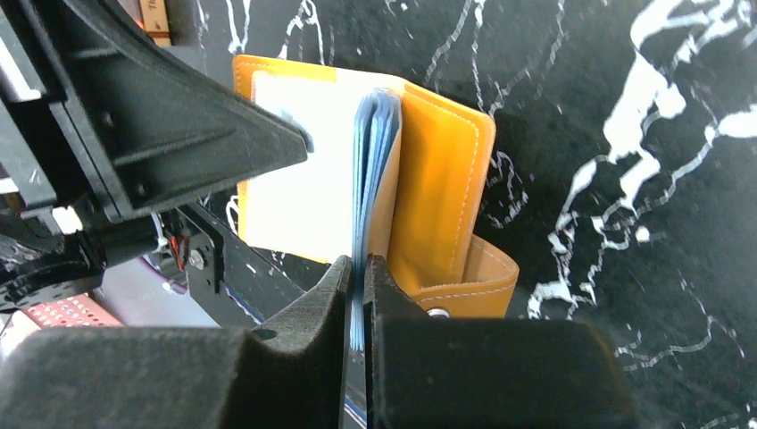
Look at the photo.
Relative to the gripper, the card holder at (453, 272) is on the right.
